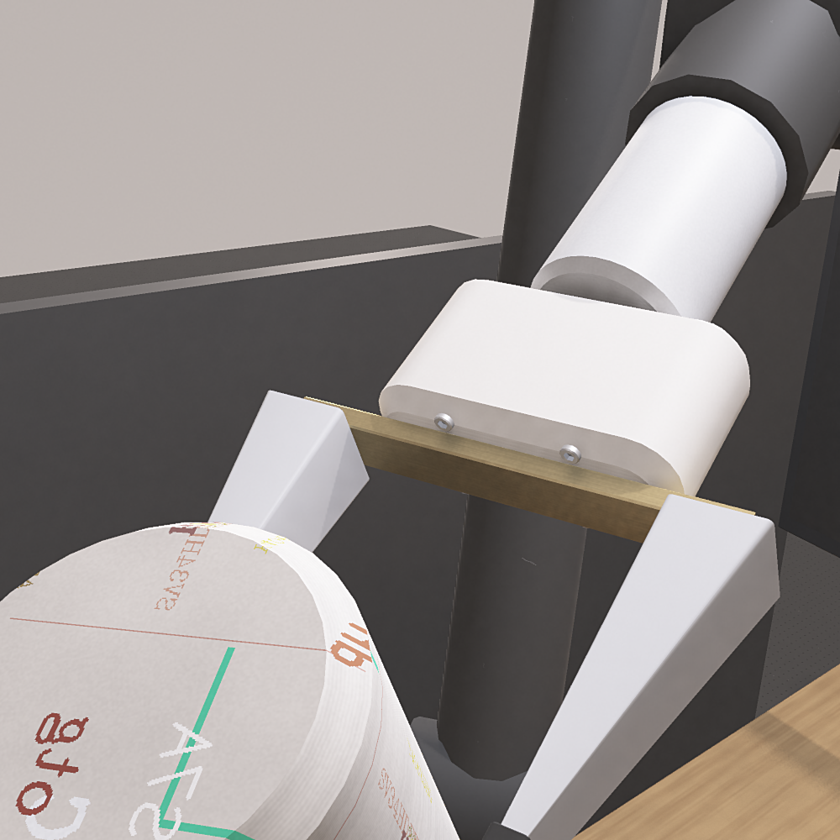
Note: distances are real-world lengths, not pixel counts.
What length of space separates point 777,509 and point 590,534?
0.364 metres

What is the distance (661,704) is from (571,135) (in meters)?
0.356

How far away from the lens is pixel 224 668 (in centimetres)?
21.8

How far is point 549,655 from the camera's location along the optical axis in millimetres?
603

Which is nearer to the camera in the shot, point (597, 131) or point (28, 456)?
point (597, 131)

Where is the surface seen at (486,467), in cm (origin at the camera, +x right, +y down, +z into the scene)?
(1.6, 1.1, 32.2)

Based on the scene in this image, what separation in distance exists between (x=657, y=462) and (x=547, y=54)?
0.329 m

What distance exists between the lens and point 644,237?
34.3cm

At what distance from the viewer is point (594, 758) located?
26.0 centimetres

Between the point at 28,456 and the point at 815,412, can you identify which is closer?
the point at 28,456

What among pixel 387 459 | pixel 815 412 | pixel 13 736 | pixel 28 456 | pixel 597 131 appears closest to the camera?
pixel 13 736

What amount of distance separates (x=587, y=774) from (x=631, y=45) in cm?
39.8

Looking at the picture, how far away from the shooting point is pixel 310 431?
33.4 centimetres

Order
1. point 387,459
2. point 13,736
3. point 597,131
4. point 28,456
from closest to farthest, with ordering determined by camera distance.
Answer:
point 13,736 → point 387,459 → point 597,131 → point 28,456

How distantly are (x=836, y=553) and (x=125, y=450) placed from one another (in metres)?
0.506

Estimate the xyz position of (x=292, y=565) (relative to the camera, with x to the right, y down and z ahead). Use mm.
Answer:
(-22, 25, 231)

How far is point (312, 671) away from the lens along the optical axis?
0.700 feet

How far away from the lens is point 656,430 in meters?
0.306

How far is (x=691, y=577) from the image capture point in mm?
278

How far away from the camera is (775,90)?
37.4cm

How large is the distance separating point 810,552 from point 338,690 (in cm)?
320.1

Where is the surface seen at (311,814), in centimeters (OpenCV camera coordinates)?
(-1.6, 5.8, 20.1)

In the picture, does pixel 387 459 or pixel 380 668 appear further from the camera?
pixel 387 459
